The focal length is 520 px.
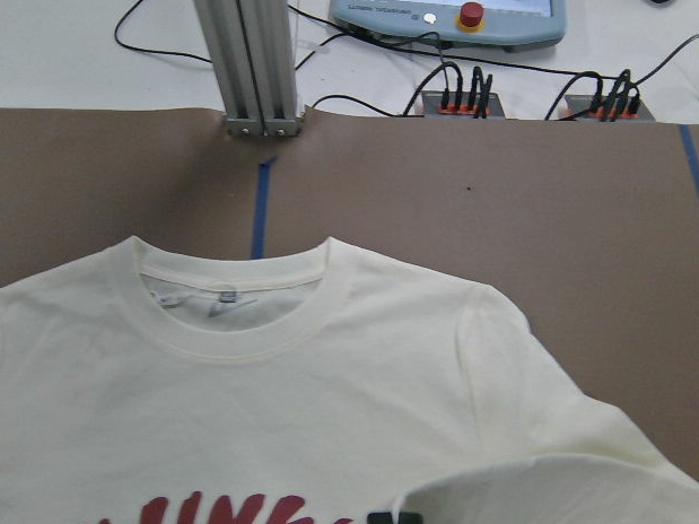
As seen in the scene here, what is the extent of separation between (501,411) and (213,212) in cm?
28.6

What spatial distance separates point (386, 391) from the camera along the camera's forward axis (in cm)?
39.4

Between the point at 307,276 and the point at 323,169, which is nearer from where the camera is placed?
the point at 307,276

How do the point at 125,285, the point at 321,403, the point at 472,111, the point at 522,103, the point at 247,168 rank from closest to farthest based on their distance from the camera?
the point at 321,403, the point at 125,285, the point at 247,168, the point at 472,111, the point at 522,103

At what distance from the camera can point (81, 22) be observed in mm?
691

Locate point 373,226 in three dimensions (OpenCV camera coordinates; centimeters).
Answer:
(2.1, -3.1, 45.3)

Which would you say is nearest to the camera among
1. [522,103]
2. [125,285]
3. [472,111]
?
[125,285]

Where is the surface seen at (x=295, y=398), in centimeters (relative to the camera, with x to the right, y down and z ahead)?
(-4.1, 10.2, 39.1)

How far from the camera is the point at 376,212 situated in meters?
0.46

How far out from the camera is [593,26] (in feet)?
2.29

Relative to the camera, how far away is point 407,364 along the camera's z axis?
15.88 inches

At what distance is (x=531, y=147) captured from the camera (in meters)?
0.49

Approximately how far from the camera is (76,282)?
42.5 centimetres

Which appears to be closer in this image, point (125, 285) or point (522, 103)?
point (125, 285)

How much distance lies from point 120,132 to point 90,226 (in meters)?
0.10

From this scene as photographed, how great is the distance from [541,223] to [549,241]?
0.02 meters

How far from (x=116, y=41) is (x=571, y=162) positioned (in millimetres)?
579

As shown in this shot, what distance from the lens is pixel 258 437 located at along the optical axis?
379 millimetres

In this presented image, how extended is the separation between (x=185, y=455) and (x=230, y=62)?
0.973ft

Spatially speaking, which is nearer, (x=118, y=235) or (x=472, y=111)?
(x=118, y=235)

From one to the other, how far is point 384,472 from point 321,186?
243 mm

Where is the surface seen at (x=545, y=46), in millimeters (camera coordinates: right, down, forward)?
(256, -280, 678)

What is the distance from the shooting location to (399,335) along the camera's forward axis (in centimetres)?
41.2
